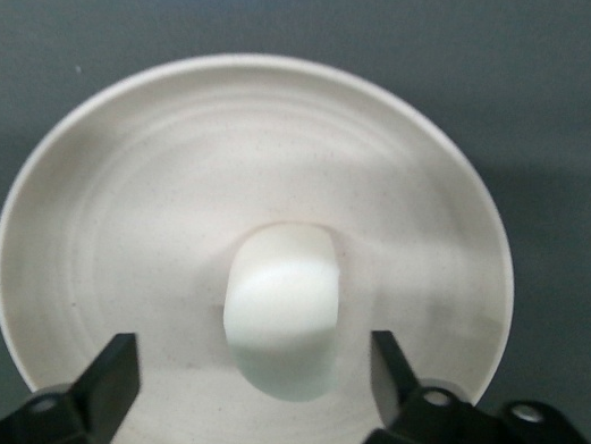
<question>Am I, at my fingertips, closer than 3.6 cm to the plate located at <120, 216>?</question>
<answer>Nope</answer>
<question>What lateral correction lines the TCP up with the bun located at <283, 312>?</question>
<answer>1.0 cm right</answer>
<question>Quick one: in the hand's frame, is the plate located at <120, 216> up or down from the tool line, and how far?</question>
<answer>5.3 cm up</answer>
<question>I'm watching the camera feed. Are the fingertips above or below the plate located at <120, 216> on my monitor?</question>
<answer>Below</answer>
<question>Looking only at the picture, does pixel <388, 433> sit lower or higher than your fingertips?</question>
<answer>Lower</answer>
